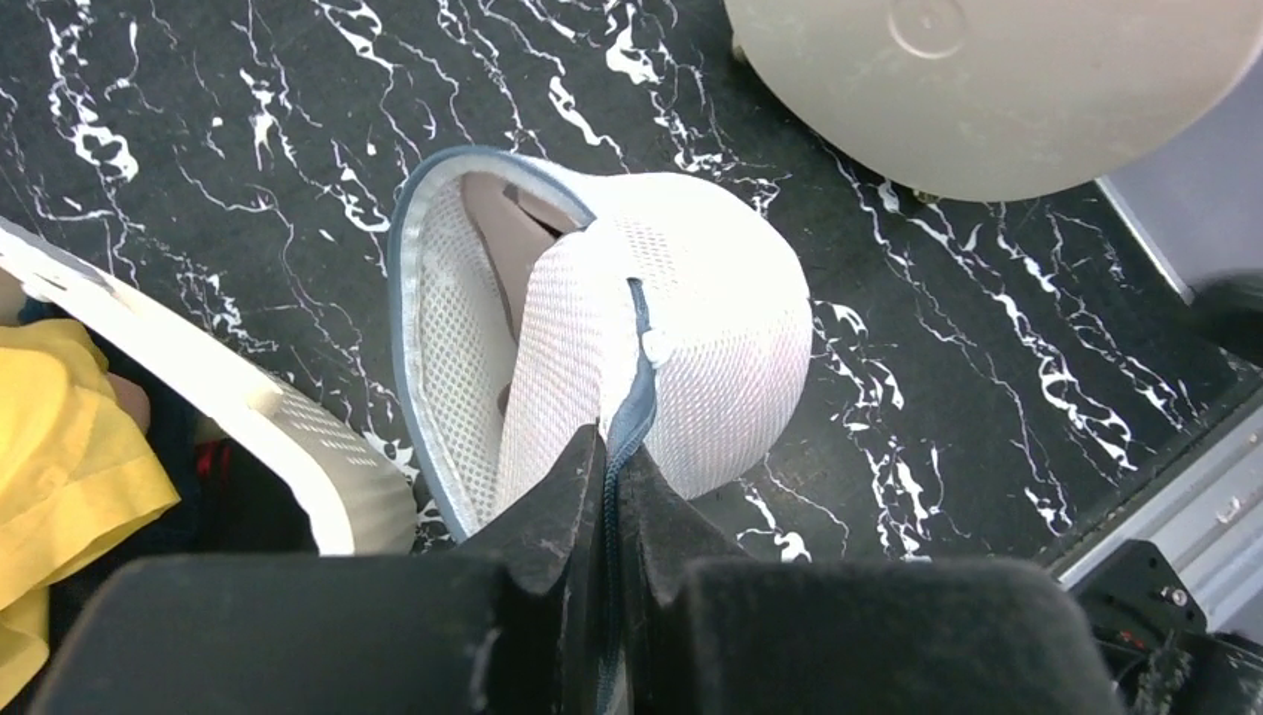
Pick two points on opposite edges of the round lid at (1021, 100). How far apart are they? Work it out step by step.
Real span ≈ 21.0 cm
Opposite edges: (782, 100), (1217, 100)
Span in pixels = 1217 - 782 = 435 px
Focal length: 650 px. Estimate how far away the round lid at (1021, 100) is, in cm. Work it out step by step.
Distance from the camera = focal length × real span / span in pixels = 650 × 21.0 / 435 = 31.4 cm
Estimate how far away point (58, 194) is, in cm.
36.2
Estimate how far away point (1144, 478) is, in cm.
42.4
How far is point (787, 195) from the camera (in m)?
0.418
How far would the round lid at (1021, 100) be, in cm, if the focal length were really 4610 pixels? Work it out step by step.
Distance from the camera = focal length × real span / span in pixels = 4610 × 21.0 / 435 = 222.6 cm
